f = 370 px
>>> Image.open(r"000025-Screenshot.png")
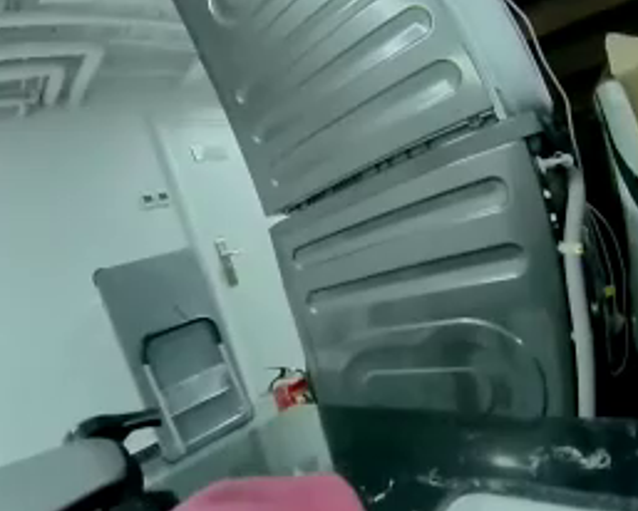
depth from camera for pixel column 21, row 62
1.55 m
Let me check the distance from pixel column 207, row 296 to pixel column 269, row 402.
0.76 m
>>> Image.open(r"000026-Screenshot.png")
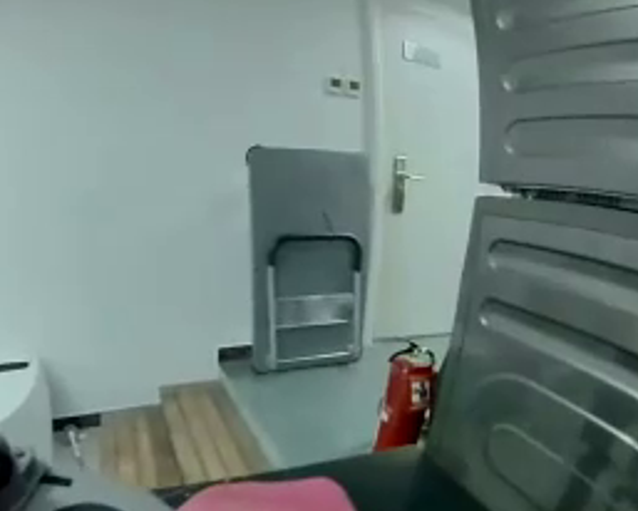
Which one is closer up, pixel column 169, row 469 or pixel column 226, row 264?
pixel column 169, row 469
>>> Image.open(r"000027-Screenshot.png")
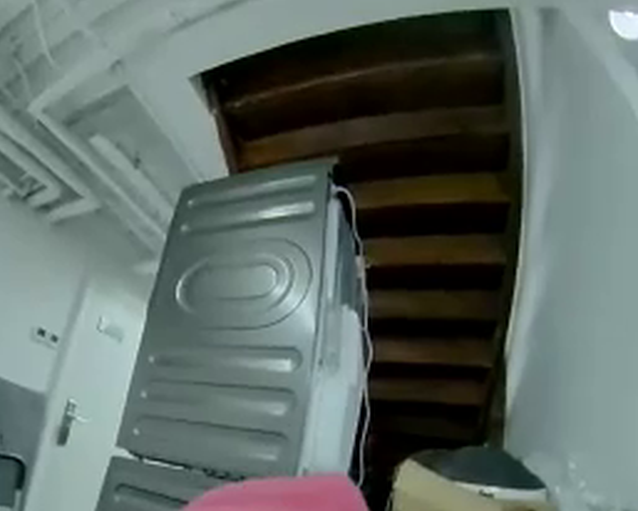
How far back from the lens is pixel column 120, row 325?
2.64 m
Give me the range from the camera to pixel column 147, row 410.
0.77 m
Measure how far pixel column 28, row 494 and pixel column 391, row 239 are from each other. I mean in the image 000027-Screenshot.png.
2.55 m
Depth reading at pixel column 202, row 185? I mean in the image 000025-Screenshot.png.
2.58 m
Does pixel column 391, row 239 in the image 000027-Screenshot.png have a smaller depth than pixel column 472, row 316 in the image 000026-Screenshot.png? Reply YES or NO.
NO
